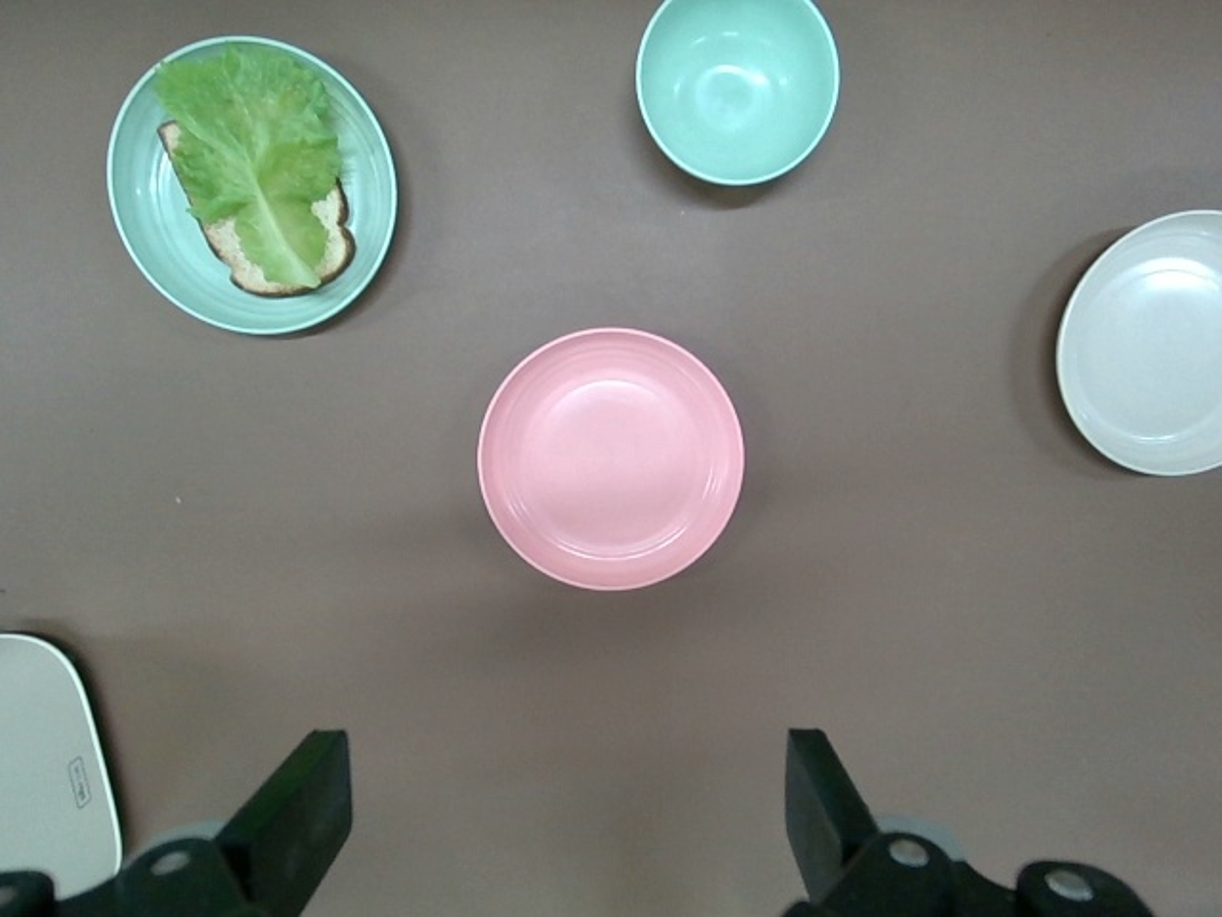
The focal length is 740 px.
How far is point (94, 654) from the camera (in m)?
0.590
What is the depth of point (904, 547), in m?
0.591
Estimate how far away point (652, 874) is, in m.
0.631
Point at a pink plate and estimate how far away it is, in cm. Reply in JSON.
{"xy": [611, 459], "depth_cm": 57.0}
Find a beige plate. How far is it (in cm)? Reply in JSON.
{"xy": [1152, 344], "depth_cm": 56.1}
